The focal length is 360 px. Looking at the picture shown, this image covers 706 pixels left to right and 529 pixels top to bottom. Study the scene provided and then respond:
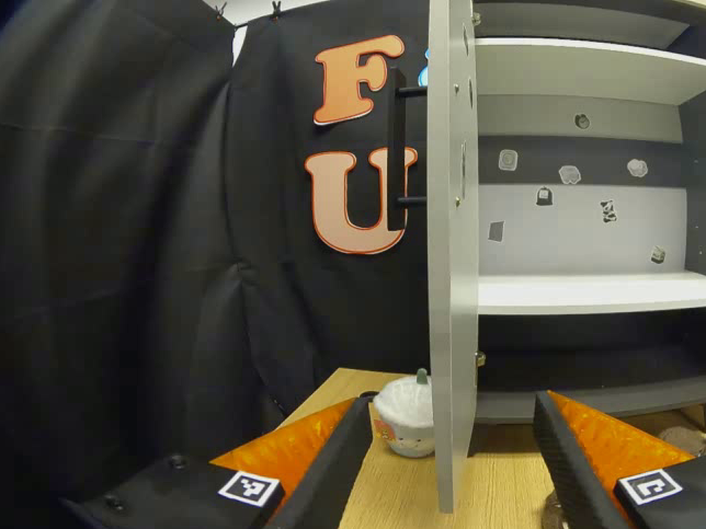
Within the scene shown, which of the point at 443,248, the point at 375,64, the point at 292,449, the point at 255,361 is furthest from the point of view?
the point at 255,361

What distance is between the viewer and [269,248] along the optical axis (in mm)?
1133

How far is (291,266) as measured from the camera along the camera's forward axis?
1120mm

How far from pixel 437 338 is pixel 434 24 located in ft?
0.873

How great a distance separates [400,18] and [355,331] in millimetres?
1142

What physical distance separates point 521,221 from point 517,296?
0.282m

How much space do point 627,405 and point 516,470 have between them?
8.77 inches

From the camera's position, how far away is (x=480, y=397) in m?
0.512

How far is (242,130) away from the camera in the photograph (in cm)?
109.6

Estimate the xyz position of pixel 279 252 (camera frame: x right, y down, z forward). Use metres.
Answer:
(-0.243, -0.041, 1.127)

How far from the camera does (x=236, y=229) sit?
1163 mm

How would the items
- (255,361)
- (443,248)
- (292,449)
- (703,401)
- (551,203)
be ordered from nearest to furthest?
(292,449), (443,248), (703,401), (551,203), (255,361)

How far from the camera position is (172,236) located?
102.7 centimetres

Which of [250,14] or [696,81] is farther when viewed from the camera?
[250,14]

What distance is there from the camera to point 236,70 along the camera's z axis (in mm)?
1085

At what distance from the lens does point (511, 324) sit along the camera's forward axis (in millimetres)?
651

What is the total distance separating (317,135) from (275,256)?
1.478 ft

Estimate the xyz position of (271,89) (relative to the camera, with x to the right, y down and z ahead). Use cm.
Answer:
(-32.1, -65.4, 104.5)

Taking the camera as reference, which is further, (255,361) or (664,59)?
(255,361)

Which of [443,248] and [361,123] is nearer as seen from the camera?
[443,248]

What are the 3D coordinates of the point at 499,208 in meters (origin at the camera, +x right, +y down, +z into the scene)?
(0.316, -0.139, 0.707)

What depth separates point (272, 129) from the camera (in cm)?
105.9

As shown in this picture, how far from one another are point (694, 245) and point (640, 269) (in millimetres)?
147
